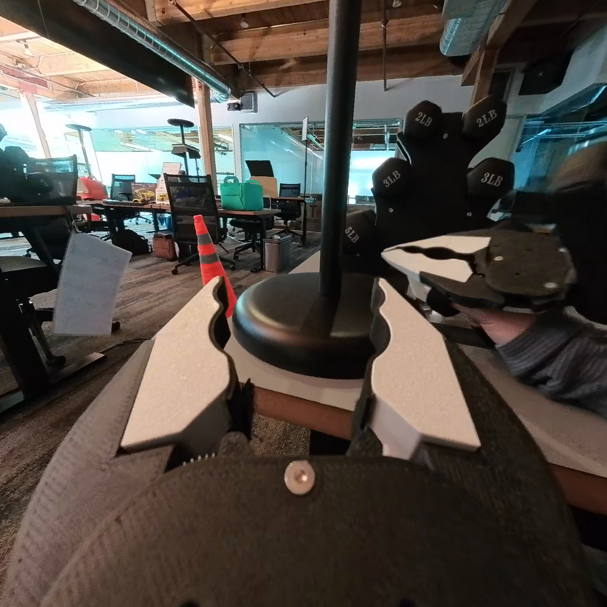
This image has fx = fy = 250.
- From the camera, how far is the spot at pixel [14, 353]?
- Along the camera's viewing axis, the spot at pixel [14, 353] is 1.004 m out.
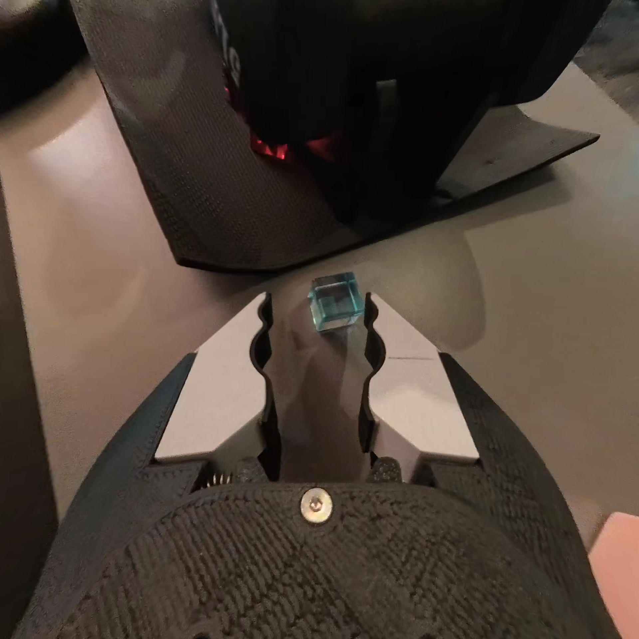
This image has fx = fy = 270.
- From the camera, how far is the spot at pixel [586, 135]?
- Along the camera's viewing axis, the spot at pixel [586, 135] is 0.223 m out.
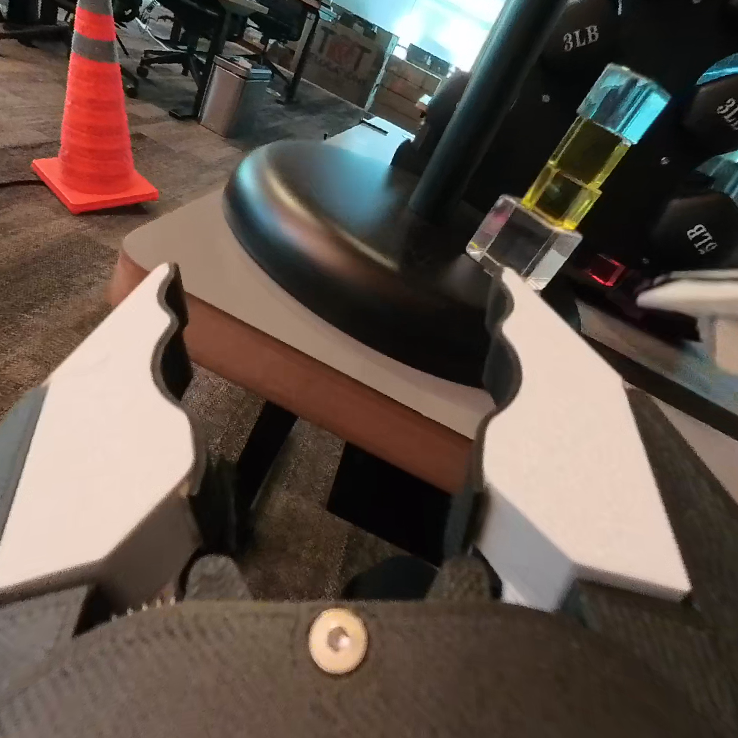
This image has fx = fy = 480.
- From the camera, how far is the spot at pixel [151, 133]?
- Along the camera's viewing axis, the spot at pixel [151, 133] is 2.156 m out.
